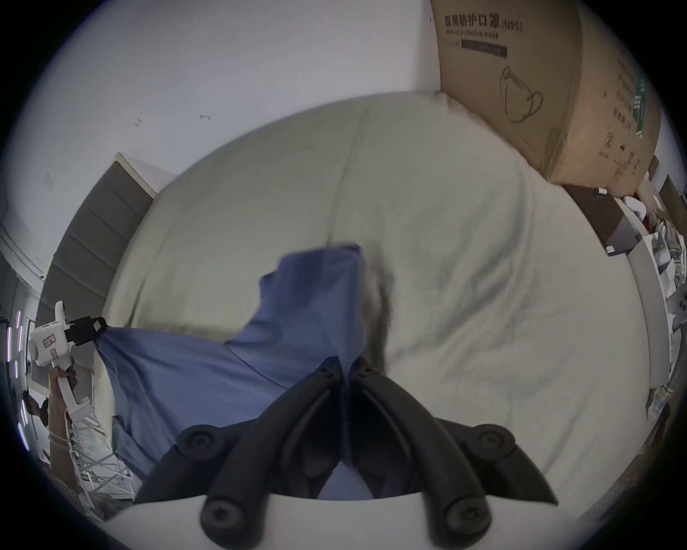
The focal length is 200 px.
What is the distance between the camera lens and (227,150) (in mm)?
591

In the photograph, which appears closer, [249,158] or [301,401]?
[301,401]

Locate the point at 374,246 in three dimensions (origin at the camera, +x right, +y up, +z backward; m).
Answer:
(0.037, 0.034, -0.235)

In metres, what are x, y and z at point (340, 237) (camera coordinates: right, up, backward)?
(-0.004, 0.047, -0.253)

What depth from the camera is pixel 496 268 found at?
18.5 centimetres

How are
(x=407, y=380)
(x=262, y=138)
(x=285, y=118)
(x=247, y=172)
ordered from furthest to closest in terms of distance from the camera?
1. (x=285, y=118)
2. (x=262, y=138)
3. (x=247, y=172)
4. (x=407, y=380)

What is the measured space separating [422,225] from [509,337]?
6.44 inches

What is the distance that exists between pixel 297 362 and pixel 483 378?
17.9 cm

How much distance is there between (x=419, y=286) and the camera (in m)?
0.20

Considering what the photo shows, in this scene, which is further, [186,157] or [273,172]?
[186,157]

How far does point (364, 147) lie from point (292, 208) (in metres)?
0.19

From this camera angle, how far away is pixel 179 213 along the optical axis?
455 mm

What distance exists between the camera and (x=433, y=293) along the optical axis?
0.19 metres

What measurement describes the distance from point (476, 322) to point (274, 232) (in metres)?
0.29

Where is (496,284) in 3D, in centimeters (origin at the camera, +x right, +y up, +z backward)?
(16.5, -1.0, -17.8)

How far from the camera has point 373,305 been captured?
203 mm

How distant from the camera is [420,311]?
189 mm

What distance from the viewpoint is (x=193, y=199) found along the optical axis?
463mm

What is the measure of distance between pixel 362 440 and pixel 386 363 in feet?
0.35

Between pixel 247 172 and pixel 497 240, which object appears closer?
pixel 497 240

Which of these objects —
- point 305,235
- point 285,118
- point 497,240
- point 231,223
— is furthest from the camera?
point 285,118

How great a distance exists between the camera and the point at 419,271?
20.8 centimetres

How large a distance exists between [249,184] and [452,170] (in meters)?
0.40
